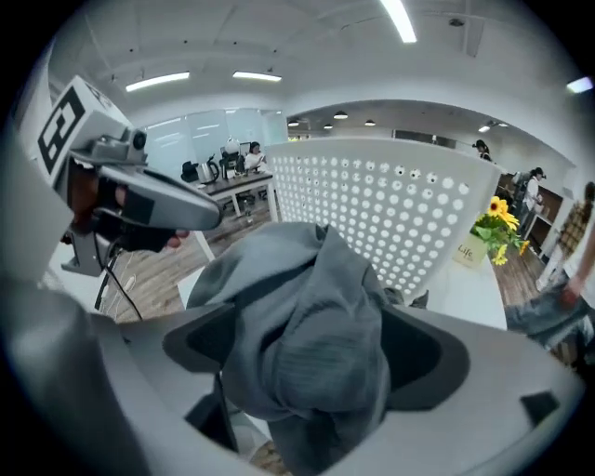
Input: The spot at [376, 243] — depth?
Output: Looks like 6.9 in.
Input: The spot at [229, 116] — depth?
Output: Looks like 120.9 in.
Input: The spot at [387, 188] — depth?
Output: Looks like 5.2 in.
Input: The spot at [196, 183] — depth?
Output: Looks like 51.1 in.
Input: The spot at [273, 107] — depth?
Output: Looks like 145.8 in.
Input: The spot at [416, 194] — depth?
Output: Looks like 4.5 in.
